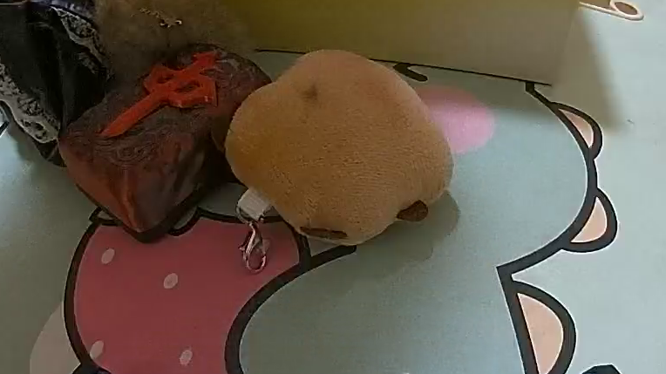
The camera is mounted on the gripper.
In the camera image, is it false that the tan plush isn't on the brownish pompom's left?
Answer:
No.
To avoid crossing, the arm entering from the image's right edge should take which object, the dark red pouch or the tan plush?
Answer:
The tan plush.
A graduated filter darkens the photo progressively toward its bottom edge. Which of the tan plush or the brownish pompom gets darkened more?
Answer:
The tan plush.
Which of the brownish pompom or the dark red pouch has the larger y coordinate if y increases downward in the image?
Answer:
The dark red pouch.
